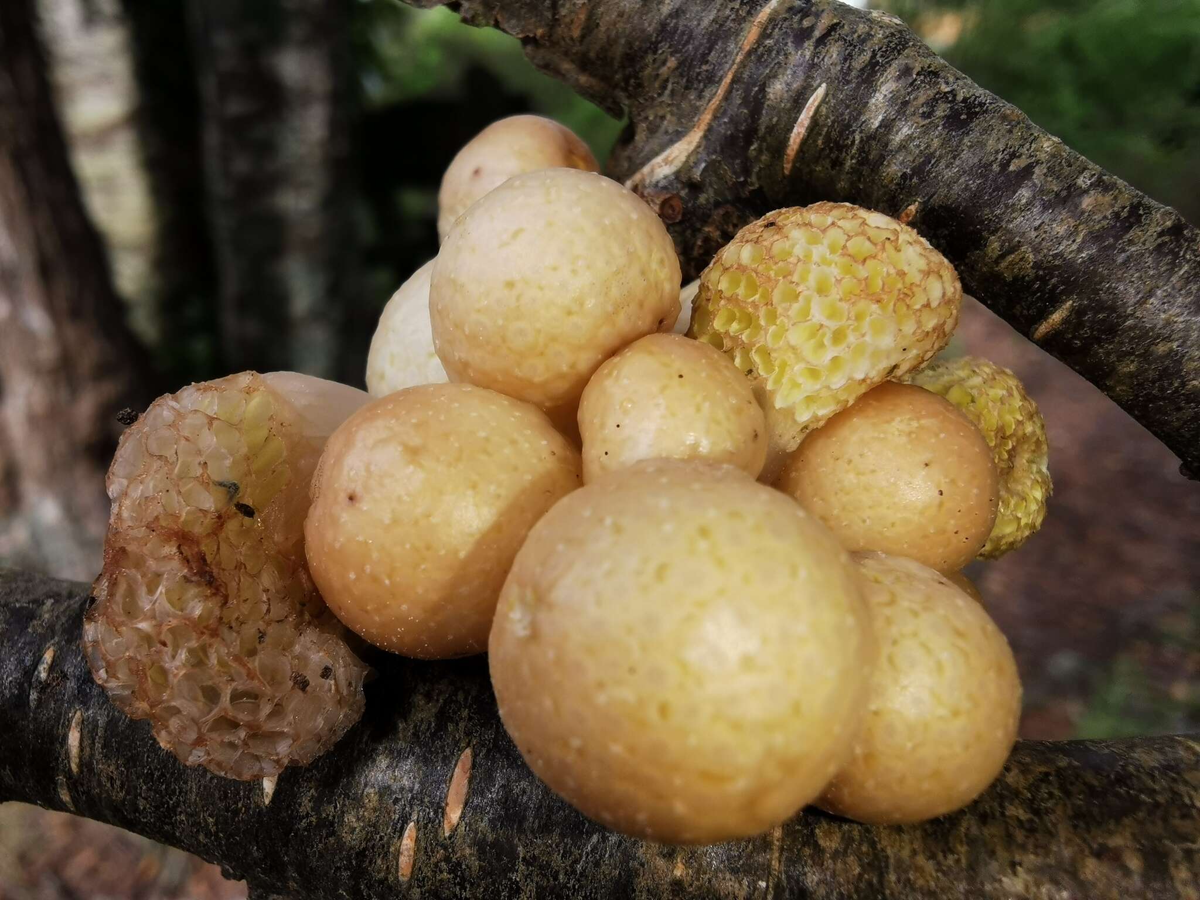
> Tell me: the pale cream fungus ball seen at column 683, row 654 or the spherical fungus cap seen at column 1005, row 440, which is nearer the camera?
The pale cream fungus ball.
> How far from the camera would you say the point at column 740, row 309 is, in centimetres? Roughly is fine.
Around 8 cm.
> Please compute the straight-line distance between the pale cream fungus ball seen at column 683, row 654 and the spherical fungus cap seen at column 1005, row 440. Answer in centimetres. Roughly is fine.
Around 5 cm.
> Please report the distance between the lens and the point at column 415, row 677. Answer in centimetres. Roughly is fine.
Around 8 cm.
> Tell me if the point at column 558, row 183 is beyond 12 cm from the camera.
No.
